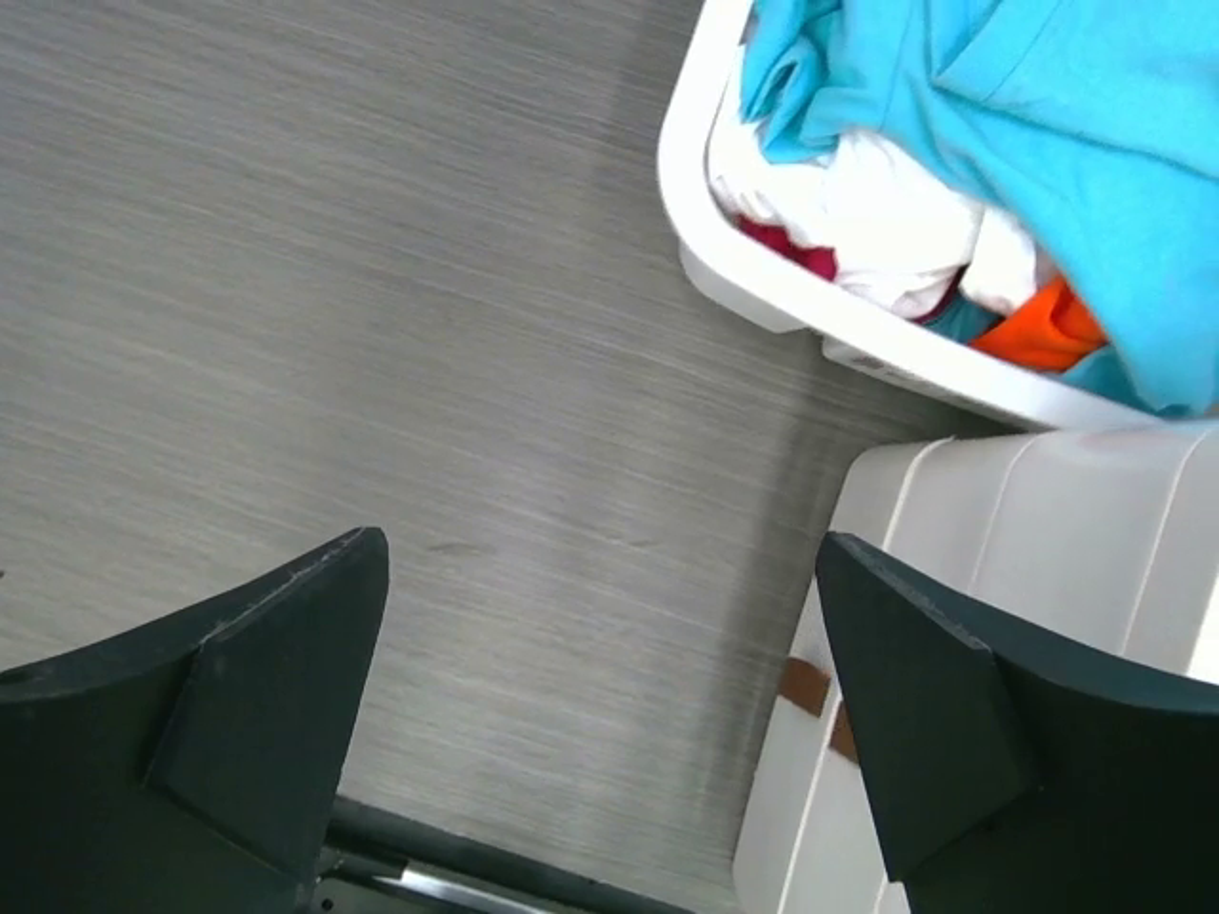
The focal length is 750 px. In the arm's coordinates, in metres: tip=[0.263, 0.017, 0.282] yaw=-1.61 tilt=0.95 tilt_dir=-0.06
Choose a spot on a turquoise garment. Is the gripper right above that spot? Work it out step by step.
Turquoise garment: pixel (1069, 113)
Where the gripper would land: (591, 523)
Offset right in the picture ~ 0.153 m
Offset up in the picture ~ 0.137 m
Picture right, in the arm's axes = (cos(yaw), sin(yaw)) = (cos(-1.61), sin(-1.61)) = (-0.039, -0.999)
Picture up, in the arm's axes = (-sin(yaw), cos(yaw)) = (0.999, -0.039)
Move = offset right * picture right + offset up * picture up = 0.153 * (-0.039, -0.999) + 0.137 * (0.999, -0.039) = (0.131, -0.158) m
New position = tip + move = (0.263, 0.017) + (0.131, -0.158) = (0.394, -0.141) m
Length of the move = sqrt(0.131**2 + (-0.158)**2) = 0.205 m
Lined up (within 0.02 m)? 0.205 >= 0.02, so no
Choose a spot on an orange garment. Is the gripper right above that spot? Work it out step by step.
Orange garment: pixel (1052, 332)
Where the gripper would land: (591, 523)
Offset right in the picture ~ 0.170 m
Offset up in the picture ~ 0.075 m
Picture right, in the arm's axes = (cos(yaw), sin(yaw)) = (cos(-1.61), sin(-1.61)) = (-0.039, -0.999)
Picture up, in the arm's axes = (-sin(yaw), cos(yaw)) = (0.999, -0.039)
Move = offset right * picture right + offset up * picture up = 0.170 * (-0.039, -0.999) + 0.075 * (0.999, -0.039) = (0.068, -0.173) m
New position = tip + move = (0.263, 0.017) + (0.068, -0.173) = (0.331, -0.156) m
Length of the move = sqrt(0.068**2 + (-0.173)**2) = 0.186 m
Lined up (within 0.02 m)? 0.186 >= 0.02, so no
